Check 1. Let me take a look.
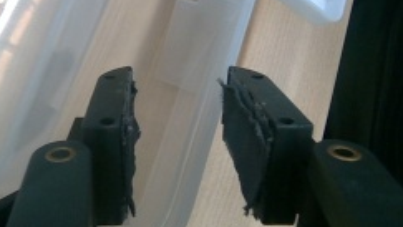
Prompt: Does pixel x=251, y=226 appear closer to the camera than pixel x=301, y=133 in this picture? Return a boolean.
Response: False

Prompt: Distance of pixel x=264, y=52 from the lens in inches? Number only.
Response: 8.9

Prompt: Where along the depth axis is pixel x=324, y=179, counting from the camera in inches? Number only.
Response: 2.8

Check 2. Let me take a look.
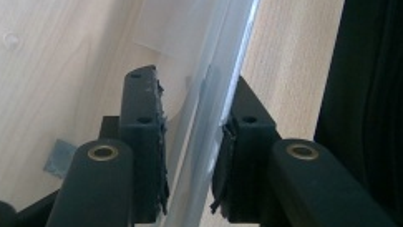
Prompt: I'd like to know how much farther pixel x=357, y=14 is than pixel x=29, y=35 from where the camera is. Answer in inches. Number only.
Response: 3.2

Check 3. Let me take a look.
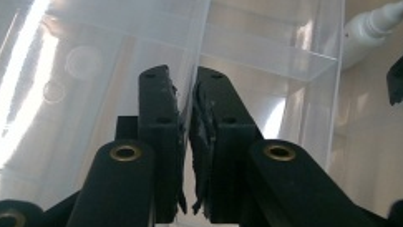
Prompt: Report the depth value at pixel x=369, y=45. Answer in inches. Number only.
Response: 11.4

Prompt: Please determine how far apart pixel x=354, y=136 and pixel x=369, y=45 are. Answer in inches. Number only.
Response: 3.1

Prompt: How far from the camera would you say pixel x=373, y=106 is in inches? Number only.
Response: 13.1

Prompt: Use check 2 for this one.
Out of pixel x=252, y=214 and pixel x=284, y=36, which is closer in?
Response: pixel x=252, y=214

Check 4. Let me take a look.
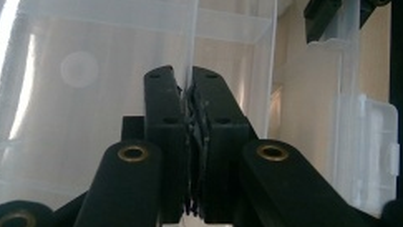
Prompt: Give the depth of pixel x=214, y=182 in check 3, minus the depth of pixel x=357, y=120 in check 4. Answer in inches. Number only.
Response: -4.8

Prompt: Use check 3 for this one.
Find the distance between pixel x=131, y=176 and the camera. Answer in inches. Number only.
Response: 2.7

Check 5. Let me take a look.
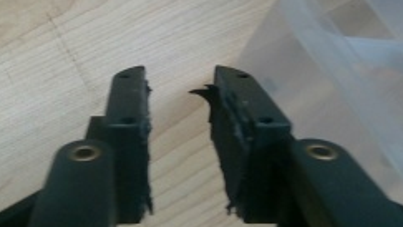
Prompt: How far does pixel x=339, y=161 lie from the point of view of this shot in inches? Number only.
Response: 3.0

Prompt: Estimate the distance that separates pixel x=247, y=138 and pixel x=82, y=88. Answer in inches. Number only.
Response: 6.3

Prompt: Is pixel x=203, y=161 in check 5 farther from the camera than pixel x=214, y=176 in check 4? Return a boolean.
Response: True

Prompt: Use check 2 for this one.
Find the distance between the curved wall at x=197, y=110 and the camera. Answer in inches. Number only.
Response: 3.5

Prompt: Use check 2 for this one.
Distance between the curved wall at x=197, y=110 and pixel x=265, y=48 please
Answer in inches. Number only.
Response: 4.5

